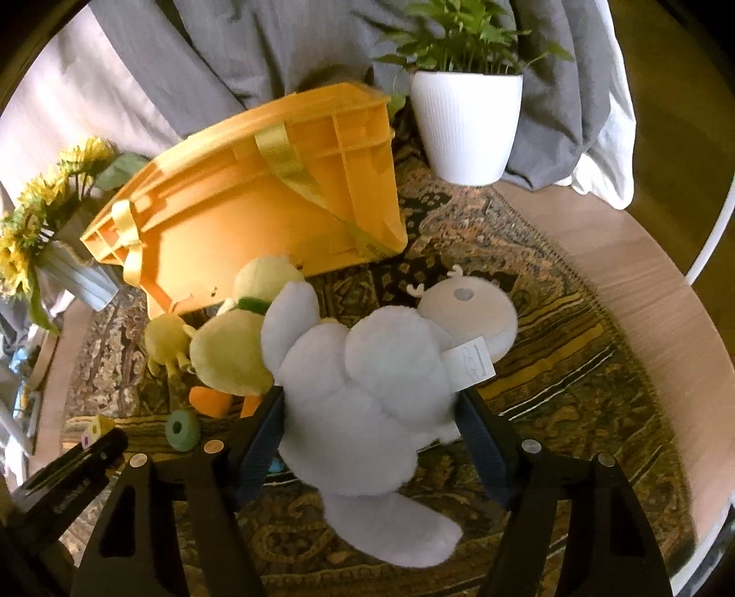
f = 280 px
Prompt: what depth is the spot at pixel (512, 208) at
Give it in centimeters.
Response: 26.2 cm.

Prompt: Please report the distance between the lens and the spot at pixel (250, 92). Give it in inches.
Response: 11.2 in.

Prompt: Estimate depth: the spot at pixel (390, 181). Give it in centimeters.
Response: 18.9 cm.

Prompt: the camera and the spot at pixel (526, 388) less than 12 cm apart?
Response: No.

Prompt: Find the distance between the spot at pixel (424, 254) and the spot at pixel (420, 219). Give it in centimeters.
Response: 5.1 cm.

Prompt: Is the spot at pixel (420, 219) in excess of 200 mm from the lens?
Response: Yes.

